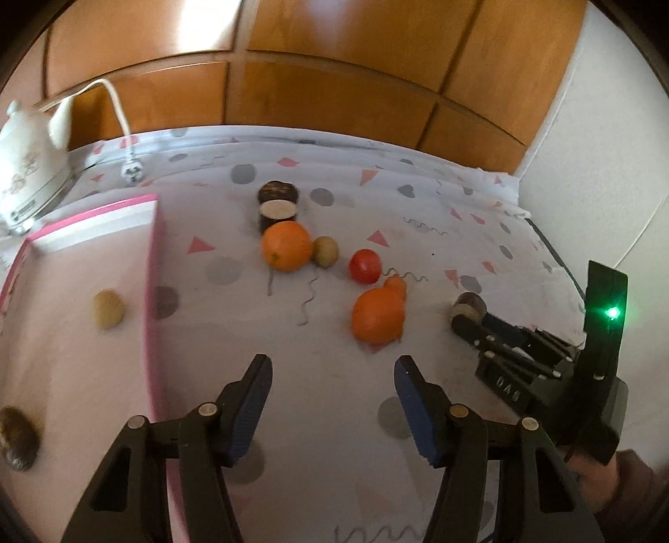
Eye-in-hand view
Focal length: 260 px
What's the actual width across the small red tomato-like fruit located at <366, 262>, in cm?
2.8 centimetres
how far away is the fuzzy tan round fruit located at <326, 249> from the camera in this shot
[cm]
21.5 centimetres
